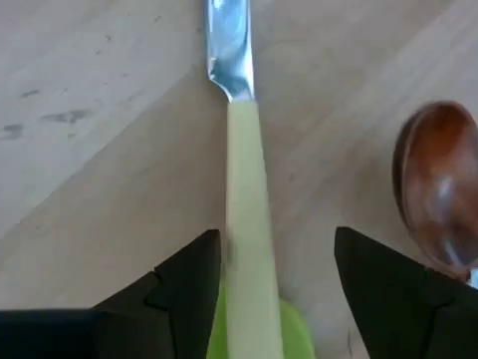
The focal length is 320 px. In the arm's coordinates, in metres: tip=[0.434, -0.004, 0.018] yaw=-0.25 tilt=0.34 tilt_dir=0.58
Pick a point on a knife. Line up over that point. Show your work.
Knife: pixel (255, 342)
Spot straight below the gripper: (275, 239)
Gap right in the picture ≈ -0.009 m
Gap up in the picture ≈ -0.031 m
Picture right, in the arm's axes = (cos(yaw), sin(yaw)) = (cos(-0.25), sin(-0.25)) = (0.969, -0.247)
Picture up, in the arm's axes = (-sin(yaw), cos(yaw)) = (0.247, 0.969)
Move = gap right · picture right + gap up · picture up = -0.009 · (0.969, -0.247) + (-0.031) · (0.247, 0.969) = (-0.016, -0.028) m
Target = tip + move = (0.434, -0.004) + (-0.016, -0.028) = (0.418, -0.032) m
Length of the move = √((-0.016)² + (-0.028)²) = 0.032 m
Lined up to begin with (within 0.02 m)? 0.032 ≥ 0.02, so no
